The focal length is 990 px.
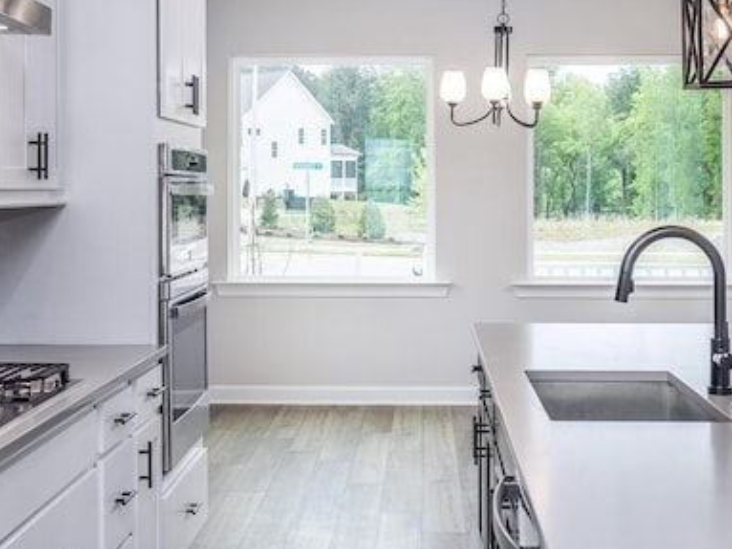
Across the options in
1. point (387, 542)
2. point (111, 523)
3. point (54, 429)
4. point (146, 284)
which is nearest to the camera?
point (54, 429)

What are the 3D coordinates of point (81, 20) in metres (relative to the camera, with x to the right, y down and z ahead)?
(-0.90, -0.80, 3.08)

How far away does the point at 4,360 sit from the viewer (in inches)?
112

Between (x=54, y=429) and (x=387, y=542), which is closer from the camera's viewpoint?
(x=54, y=429)

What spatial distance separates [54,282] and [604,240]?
4035mm

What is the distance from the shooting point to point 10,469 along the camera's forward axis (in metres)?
1.95

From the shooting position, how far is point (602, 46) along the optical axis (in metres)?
6.10

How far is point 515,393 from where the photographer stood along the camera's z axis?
7.82ft

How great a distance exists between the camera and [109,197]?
3100 millimetres

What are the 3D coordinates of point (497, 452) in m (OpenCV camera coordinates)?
(0.35, 0.47, 2.62)

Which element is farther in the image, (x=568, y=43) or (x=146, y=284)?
(x=568, y=43)

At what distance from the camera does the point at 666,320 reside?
6.19m

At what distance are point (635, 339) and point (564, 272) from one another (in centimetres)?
303

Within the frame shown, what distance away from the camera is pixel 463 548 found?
381 centimetres

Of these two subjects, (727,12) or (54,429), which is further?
(727,12)

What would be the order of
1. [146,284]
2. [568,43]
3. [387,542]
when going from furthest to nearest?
[568,43], [387,542], [146,284]

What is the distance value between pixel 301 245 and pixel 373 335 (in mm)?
742

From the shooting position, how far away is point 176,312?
320 centimetres

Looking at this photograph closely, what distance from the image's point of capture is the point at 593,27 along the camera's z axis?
6097 millimetres

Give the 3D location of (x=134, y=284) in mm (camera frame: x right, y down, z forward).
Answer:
(-726, 29, 3109)

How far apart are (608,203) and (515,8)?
1.36 m

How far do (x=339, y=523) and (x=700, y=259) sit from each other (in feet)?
10.8

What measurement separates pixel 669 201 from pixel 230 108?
9.32 ft
